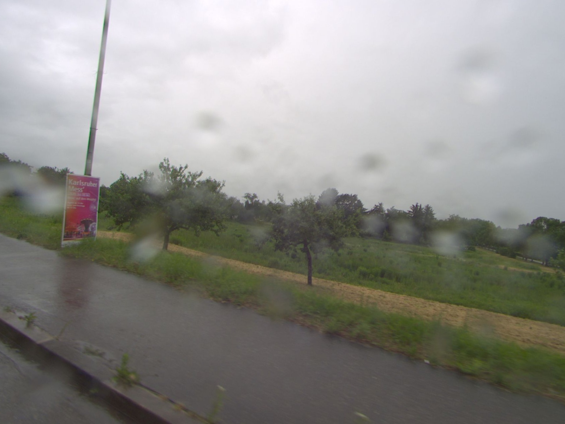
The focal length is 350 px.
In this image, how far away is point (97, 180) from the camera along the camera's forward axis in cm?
832

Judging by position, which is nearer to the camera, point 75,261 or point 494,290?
point 75,261

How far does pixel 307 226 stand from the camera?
16.4 meters

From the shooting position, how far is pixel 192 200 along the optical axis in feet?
74.4

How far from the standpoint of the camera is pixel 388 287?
28.1m

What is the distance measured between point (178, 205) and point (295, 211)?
9.40 m

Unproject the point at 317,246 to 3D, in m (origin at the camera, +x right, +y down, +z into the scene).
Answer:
(1.82, 1.73, 17.92)

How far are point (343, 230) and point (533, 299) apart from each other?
18.1 m

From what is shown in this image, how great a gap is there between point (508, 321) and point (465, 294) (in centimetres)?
798

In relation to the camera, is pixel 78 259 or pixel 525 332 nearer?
pixel 78 259

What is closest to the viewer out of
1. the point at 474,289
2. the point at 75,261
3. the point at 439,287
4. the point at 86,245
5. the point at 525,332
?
the point at 75,261

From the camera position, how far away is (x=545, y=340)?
13778 mm

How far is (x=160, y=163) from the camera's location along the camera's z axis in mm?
24585

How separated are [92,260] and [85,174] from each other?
2138 millimetres

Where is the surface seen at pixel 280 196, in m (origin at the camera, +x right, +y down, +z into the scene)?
(-0.11, -0.82, 19.97)

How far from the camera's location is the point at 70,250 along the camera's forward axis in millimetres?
7633

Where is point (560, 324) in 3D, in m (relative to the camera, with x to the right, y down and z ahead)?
(17.77, 6.91, 21.64)

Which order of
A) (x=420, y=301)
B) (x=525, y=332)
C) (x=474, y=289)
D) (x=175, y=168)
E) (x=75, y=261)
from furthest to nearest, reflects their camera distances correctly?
(x=474, y=289) → (x=175, y=168) → (x=420, y=301) → (x=525, y=332) → (x=75, y=261)

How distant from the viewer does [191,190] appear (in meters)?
23.5

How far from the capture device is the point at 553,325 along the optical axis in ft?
66.3

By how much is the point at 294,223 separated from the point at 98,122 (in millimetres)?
11727

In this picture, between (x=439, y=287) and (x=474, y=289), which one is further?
(x=474, y=289)

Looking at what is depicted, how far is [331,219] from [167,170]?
12763 millimetres
